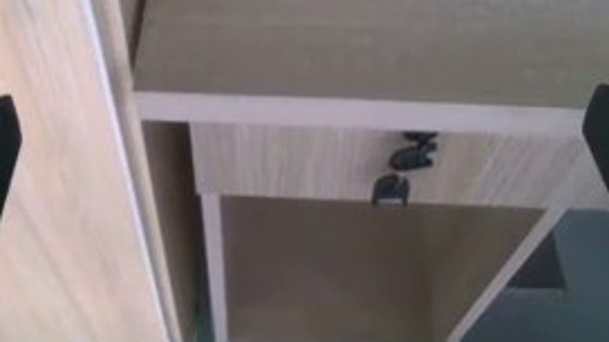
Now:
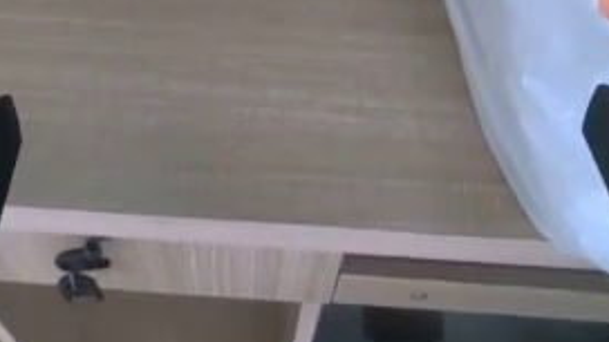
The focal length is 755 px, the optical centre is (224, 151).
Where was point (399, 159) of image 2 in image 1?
out of view
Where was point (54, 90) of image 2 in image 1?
[382, 3]
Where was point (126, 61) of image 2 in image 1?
out of view
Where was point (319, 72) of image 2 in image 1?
out of view
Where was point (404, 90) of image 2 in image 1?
out of view
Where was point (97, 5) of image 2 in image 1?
out of view
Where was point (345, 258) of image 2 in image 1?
out of view
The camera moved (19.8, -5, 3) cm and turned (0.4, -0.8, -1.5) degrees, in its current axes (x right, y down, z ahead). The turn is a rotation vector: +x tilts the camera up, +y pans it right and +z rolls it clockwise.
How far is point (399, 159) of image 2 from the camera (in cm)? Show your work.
Match in image 1: out of view, so can't triangulate
Depth ≈ 39.6 cm
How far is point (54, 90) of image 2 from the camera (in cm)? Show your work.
Match in image 1: (382, 3)
Lens distortion: small
With the camera's turn undone = (382, 3) rotated by (-0.4, 0.8, 1.5) degrees = (397, 12)
Shift in x = 397 − 54 = 343 px
Pixels from centre = 397 − 224 = 173 px
Depth = (focal length × move right − pixels from centre × move ahead) ÷ shift = (755 × 19.8 − 173 × 3) ÷ 343 = (14949 − 519) ÷ 343 = 14430 ÷ 343 = 42.1 cm
